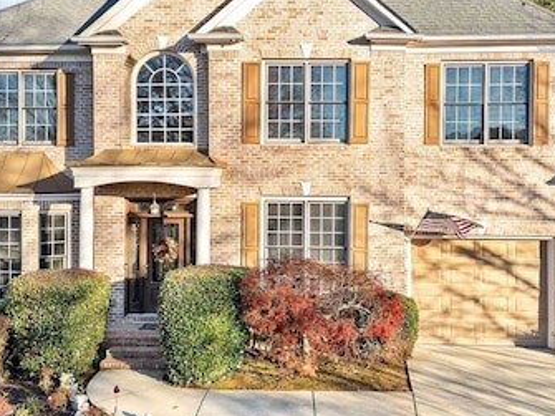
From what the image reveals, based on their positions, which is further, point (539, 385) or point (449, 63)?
point (449, 63)

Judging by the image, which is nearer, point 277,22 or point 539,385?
point 539,385

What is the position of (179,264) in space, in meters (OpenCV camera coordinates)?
(-2.06, 1.19, 12.09)

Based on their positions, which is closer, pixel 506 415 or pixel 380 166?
pixel 506 415

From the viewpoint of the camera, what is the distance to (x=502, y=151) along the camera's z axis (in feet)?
36.9

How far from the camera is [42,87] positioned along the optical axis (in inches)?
499

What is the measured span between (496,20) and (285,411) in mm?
8795

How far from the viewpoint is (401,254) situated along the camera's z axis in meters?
11.1

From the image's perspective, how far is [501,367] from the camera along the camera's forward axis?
33.2 ft

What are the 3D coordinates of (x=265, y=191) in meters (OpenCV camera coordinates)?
(-0.21, -0.36, 11.40)

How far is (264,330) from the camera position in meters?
9.23

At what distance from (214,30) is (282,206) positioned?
385 centimetres

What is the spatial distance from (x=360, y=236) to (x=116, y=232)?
16.8 ft

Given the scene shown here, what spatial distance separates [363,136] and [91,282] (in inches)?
229

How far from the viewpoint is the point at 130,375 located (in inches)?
389

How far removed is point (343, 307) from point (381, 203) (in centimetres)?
269

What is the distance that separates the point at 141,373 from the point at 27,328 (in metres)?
2.02

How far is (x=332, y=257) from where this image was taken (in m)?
11.4

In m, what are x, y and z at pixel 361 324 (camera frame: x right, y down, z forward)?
(1.48, 1.99, 9.45)

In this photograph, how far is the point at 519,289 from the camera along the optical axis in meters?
11.5

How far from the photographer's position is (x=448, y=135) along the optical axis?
451 inches
